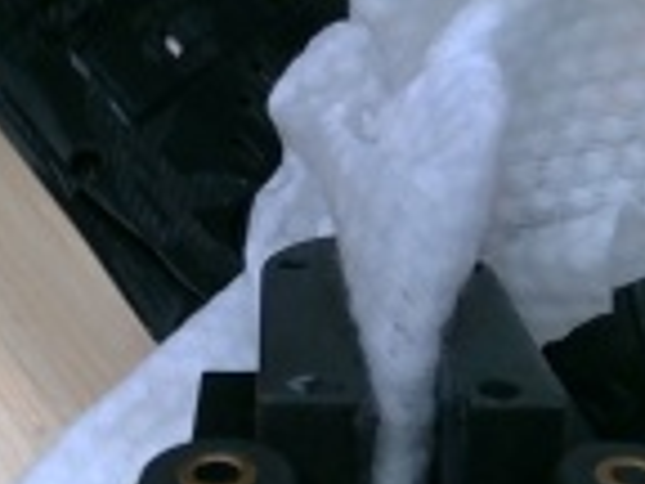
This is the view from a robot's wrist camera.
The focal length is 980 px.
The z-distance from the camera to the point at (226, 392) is 8.4 centimetres.
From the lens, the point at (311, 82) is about 9.6 centimetres away.
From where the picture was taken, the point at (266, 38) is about 12.2 centimetres away.
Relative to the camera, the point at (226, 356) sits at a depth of 9.4 centimetres.
